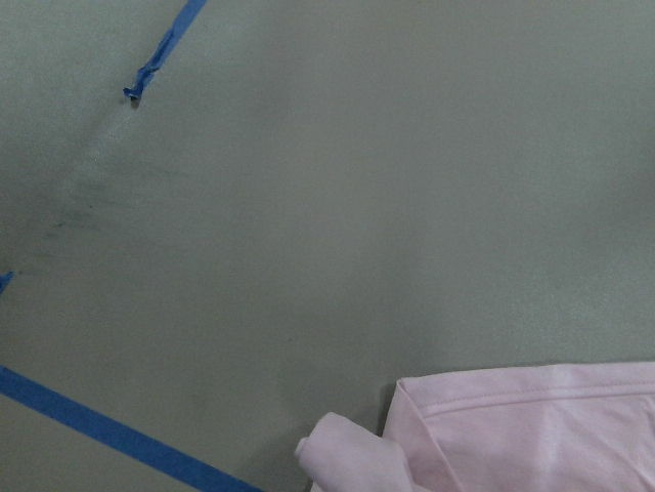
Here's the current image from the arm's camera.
- What's the distance between pixel [138, 97] and pixel [59, 355], in millimetres? No need to be exact.
- Approximately 139mm.
- Is it the case that pixel [427, 60] is closer to the camera than pixel [59, 355]? (Y/N)
- N.
- Compute the depth difference, pixel [600, 281] minus pixel [218, 438]. Measure in millimetres. No need to be exact.
- Approximately 35mm.
- farther from camera: pixel [127, 288] or pixel [138, 97]?
- Pixel [138, 97].
- What's the camera's distance to pixel [318, 56], in millimetres? No need to be exact.
- Approximately 276mm.
- Say how far pixel [600, 281] is from pixel [218, 438]. Measure in millimetres. No need to be exact.
- Approximately 197mm.
